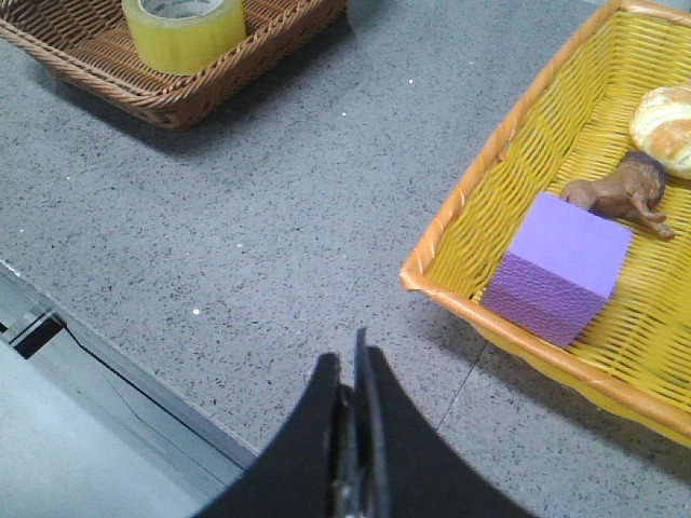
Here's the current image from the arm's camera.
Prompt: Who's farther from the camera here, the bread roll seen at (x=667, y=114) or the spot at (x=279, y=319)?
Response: bread roll seen at (x=667, y=114)

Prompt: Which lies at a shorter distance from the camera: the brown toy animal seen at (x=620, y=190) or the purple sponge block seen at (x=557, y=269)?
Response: purple sponge block

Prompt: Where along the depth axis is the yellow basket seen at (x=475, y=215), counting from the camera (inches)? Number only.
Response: 14.1

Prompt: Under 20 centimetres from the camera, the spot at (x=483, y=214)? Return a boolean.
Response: False

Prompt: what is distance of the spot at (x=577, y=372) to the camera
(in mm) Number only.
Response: 273

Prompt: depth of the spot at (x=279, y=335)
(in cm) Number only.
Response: 35.7

